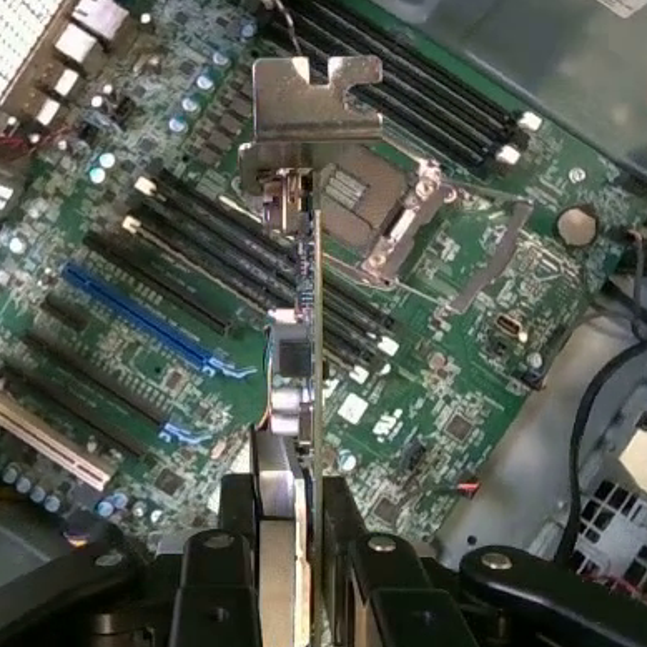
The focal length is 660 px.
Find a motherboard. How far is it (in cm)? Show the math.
Location: (108, 321)
Opposite edges: (42, 143), (495, 445)
Size in pixels = sqrt((495 - 42)^2 + (445 - 143)^2) = 544 px
Real size ≈ 28.9 cm
Distance from the camera = focal length * real size / size in pixels = 660 * 28.9 / 544 = 35.1 cm
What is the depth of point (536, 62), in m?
0.307
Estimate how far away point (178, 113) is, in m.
0.347
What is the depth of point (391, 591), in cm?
9.1
